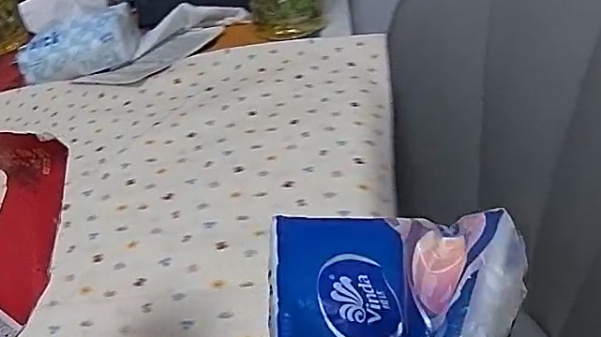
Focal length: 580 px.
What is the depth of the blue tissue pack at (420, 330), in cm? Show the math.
Actual size ≈ 5.0 cm
Endpoints: (271, 336), (509, 327)
Size in the image = sqrt((509 - 271)^2 + (336 - 327)^2) = 238 px
Distance from the camera = focal length * actual size / size in the image = 580 * 5.0 / 238 = 12.2 cm
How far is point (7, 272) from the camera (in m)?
0.177
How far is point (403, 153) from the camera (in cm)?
71.6
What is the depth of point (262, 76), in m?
0.546
